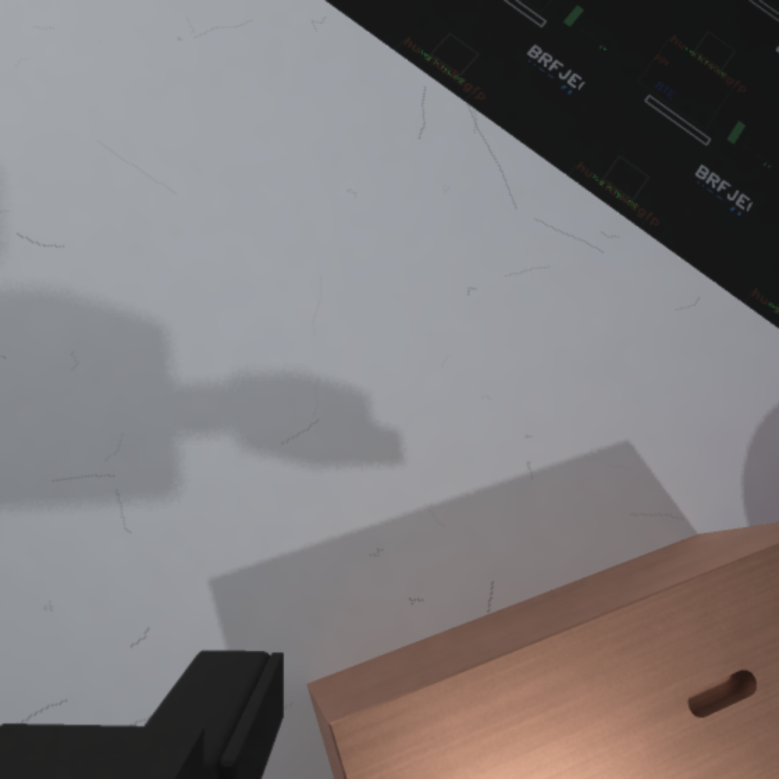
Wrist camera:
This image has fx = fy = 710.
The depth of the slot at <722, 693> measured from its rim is 6 mm.
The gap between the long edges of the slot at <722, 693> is 6 mm.
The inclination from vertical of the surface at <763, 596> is 90°.
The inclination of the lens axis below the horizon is 71°.
